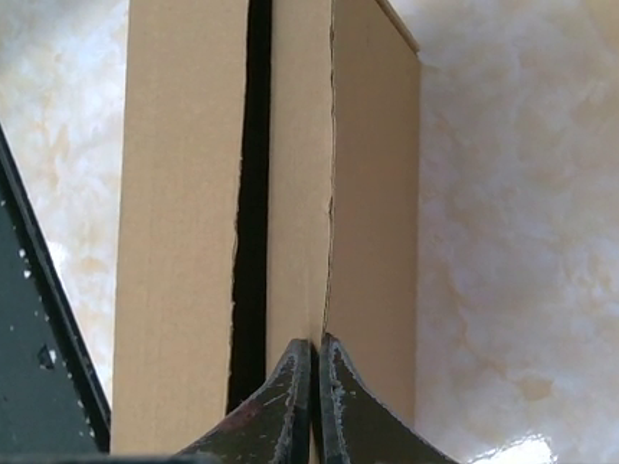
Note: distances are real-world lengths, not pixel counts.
Input: what is distance between point (x=593, y=366) and point (x=301, y=137)
Output: 10.0 in
Input: From the camera's point of view, which is nearer: point (x=71, y=391) or point (x=195, y=186)?
Output: point (x=195, y=186)
Input: Who's farther from the camera here, point (x=262, y=67) or point (x=593, y=366)?
Output: point (x=593, y=366)
Input: Of point (x=161, y=167) and point (x=301, y=137), which one is farther from the camera?
Output: point (x=161, y=167)
Input: What's the camera depth reading for point (x=218, y=183)?
Output: 7.3 in
